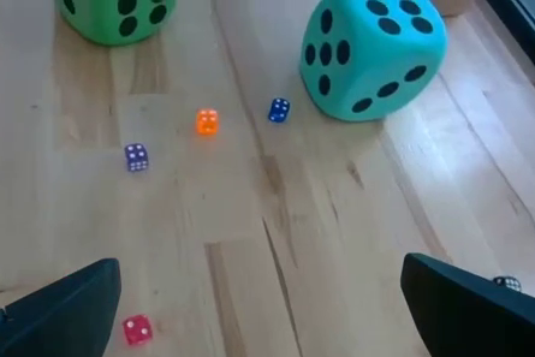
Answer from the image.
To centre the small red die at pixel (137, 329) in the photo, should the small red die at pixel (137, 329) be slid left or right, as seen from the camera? right
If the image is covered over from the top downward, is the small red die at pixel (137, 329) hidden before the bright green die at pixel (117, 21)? no
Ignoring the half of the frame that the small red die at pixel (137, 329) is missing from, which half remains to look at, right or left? left
